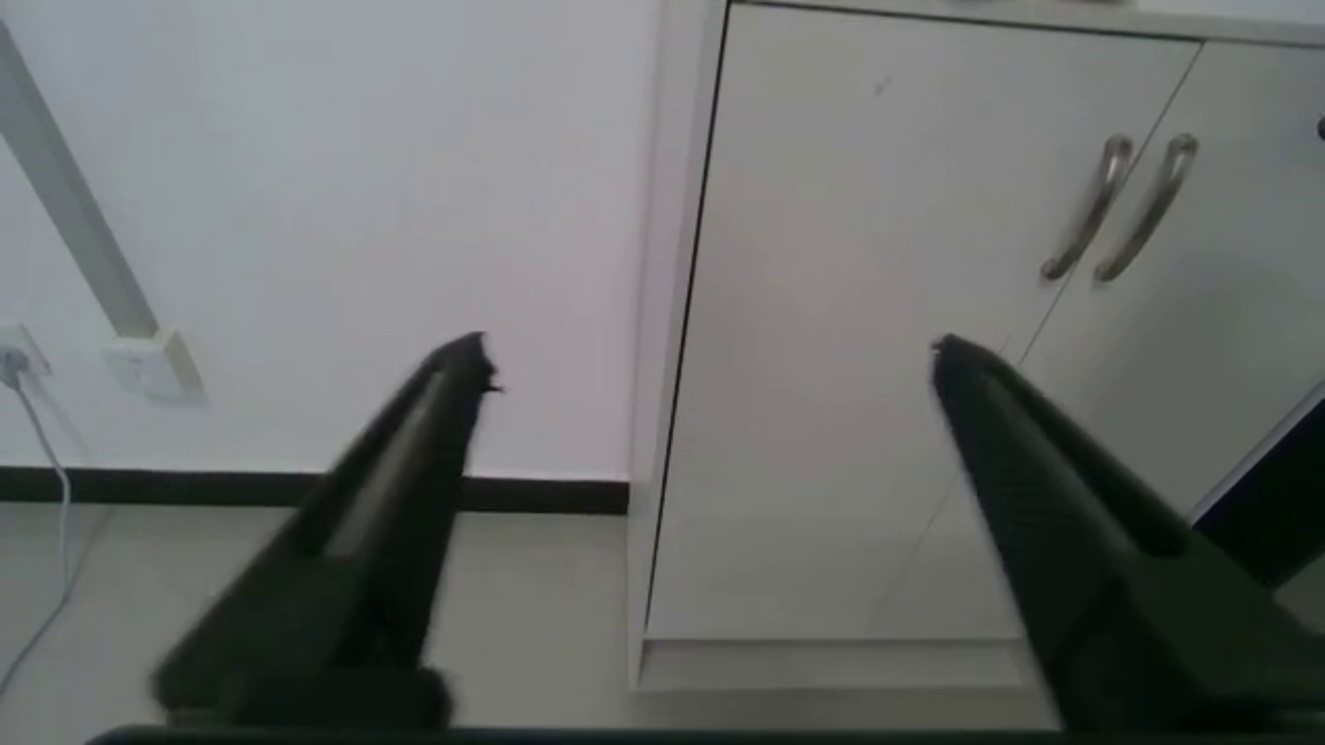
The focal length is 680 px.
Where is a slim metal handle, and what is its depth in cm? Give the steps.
Pixel: (1114, 162)
Endpoints: (1054, 278), (1127, 137)
Size in pixels = √((1127 - 1054)² + (278 - 137)²) = 159 px
True size ≈ 8.9 cm
Depth = focal length · true size / size in pixels = 680 · 8.9 / 159 = 38.1 cm
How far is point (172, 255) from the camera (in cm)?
70.5
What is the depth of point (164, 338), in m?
0.755
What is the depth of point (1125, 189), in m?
0.402
